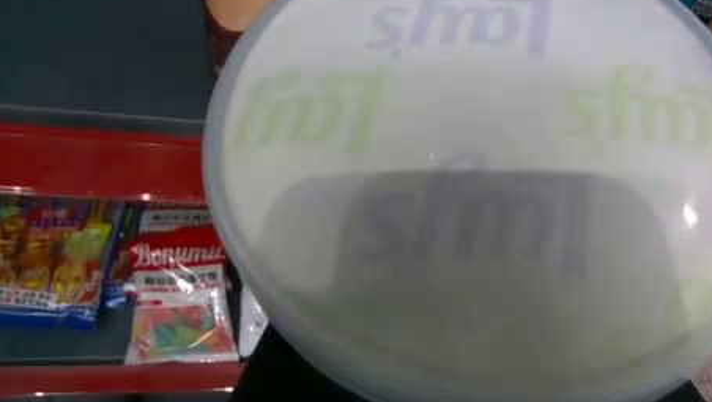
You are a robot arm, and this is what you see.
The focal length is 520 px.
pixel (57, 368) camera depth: 60.6 cm.
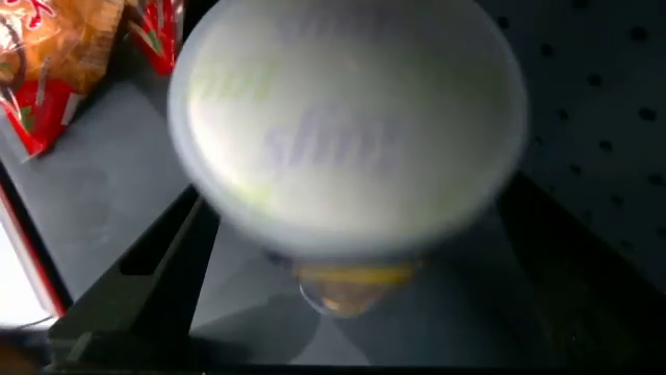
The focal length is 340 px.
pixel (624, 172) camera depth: 16.5 cm.
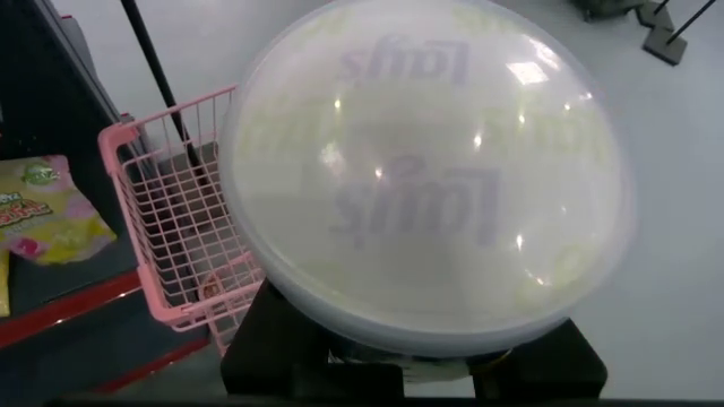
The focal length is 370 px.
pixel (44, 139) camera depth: 66.6 cm.
